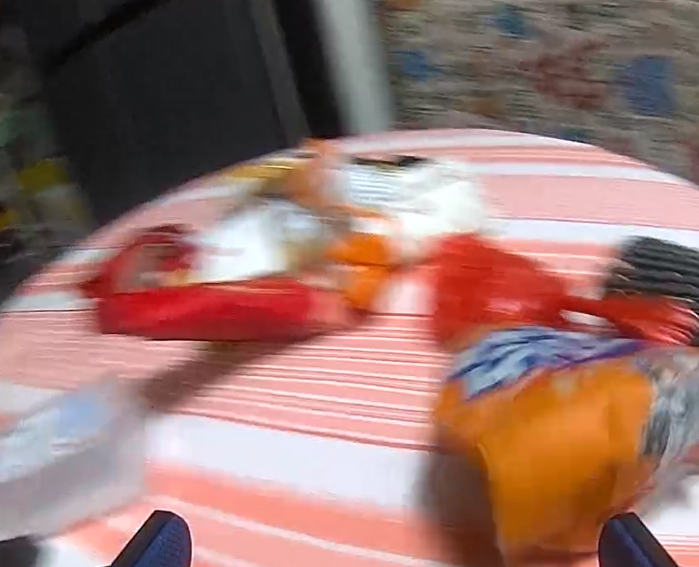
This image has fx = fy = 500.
Operator: Let me know the depth of the orange snack bag at (572, 439). In cm, please. Return JSON.
Robot: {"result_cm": 10.0}
Operator: Depth estimate for point (172, 217), please. In cm, please. Return JSON.
Robot: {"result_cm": 44.7}
Operator: So how far away from us is point (177, 164) in this picture in cm? Return JSON.
Robot: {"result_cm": 104.7}
Operator: In the actual world, point (172, 217) is how far from the orange snack bag at (572, 439) in cm? Return JSON.
Robot: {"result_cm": 42.2}
